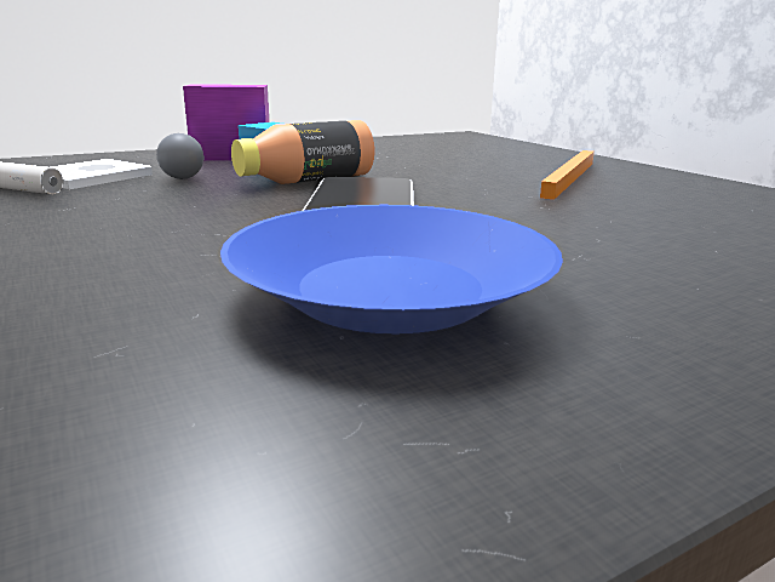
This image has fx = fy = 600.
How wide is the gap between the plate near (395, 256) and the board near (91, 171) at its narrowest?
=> 26.2 centimetres
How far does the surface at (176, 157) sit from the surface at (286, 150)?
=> 9.9 centimetres
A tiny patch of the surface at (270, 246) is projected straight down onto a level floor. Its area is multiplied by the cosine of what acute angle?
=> 37°
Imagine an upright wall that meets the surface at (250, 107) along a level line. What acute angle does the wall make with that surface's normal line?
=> 90°
